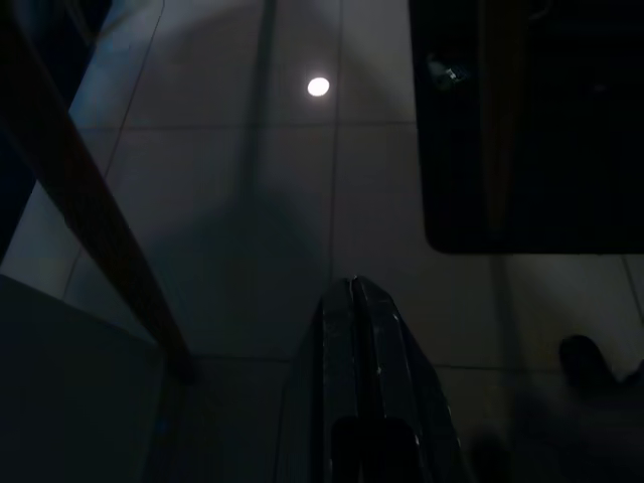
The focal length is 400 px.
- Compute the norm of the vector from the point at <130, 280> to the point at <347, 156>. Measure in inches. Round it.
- 25 inches.
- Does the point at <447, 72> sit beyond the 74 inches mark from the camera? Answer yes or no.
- No.
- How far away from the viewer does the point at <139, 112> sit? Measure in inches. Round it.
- 43 inches.
